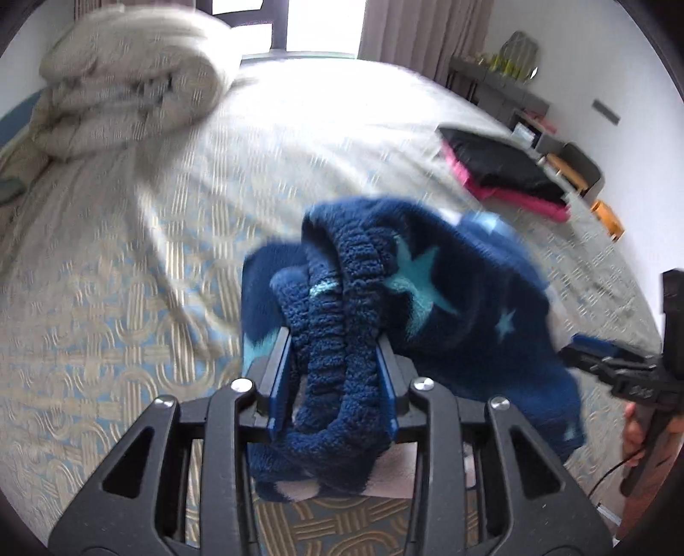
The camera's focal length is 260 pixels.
distance from camera to pixel x=391, y=391 (centimeters) = 7.7
depth reading for pixel x=149, y=190 (centimeters) = 34.9
estimated depth of pixel x=503, y=158 (centimeters) = 43.5
distance from camera to pixel x=369, y=125 (centimeters) = 52.8
Euclidean distance pixel x=149, y=190 to pixel x=379, y=90 (centimeters) = 79.4
